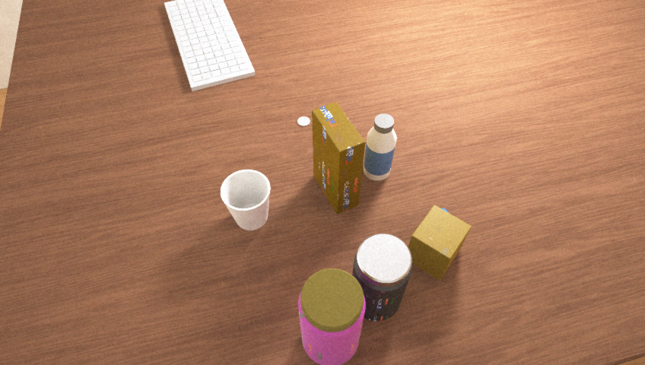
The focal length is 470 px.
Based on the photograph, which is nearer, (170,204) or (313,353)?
(313,353)

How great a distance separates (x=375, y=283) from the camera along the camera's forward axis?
0.57m

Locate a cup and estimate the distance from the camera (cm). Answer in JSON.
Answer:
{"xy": [247, 195], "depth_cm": 76.3}

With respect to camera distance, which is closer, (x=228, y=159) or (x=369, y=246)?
(x=369, y=246)

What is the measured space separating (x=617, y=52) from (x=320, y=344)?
905mm

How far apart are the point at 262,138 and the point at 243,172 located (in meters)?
0.15

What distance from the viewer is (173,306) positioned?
679 millimetres

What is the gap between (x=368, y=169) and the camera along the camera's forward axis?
796 mm

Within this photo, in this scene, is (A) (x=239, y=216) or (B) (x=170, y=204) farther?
(B) (x=170, y=204)

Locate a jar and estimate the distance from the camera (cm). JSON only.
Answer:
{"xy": [331, 315], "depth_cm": 51.8}

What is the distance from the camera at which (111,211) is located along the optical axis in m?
0.77

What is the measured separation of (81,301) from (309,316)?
375 millimetres

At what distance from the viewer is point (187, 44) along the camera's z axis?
995 millimetres

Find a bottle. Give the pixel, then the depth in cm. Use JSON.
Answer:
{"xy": [379, 148], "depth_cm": 74.0}

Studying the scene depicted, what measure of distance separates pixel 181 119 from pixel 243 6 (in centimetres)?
36.8

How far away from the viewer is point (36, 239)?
74.2cm

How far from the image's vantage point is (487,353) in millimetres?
640

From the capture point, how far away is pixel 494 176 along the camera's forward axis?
814mm

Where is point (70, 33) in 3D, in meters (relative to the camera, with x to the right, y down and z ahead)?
(-0.559, -0.331, 1.045)

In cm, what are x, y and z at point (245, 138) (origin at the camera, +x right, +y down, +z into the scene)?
(-14.2, -8.0, 86.4)
